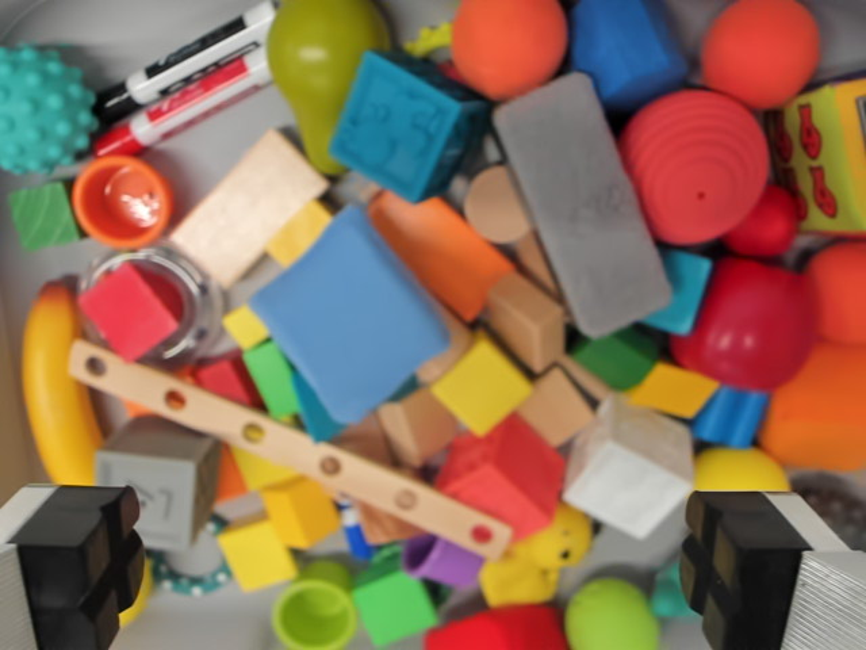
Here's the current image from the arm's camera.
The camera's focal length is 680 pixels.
Q1. Is the list [the yellow banana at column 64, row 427, the blue cushion block at column 347, row 312] already sorted by image x from smallest to largest, with x growing rightward? Format: JSON
A1. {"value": "yes"}

Q2. From the camera's view, which side of the blue cushion block at column 347, row 312 should I push, left or right, to slide it away from the yellow banana? Format: JSON
A2. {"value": "left"}

